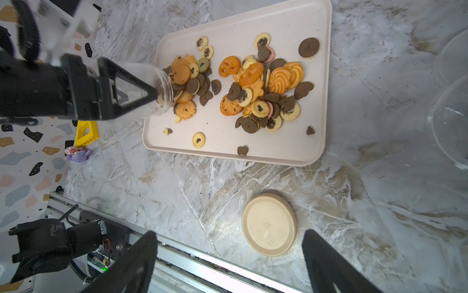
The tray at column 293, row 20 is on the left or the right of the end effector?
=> Right.
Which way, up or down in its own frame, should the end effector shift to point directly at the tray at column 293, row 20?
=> Up.
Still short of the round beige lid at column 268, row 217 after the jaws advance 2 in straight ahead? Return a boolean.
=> True
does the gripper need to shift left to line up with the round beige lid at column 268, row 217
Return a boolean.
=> False
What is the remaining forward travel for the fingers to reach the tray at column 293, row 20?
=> 0.289 m.
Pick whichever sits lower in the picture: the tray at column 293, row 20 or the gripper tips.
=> The gripper tips.
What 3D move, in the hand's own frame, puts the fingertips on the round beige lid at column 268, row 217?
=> Right: 0.057 m, then down: 0.114 m, then forward: 0.115 m.
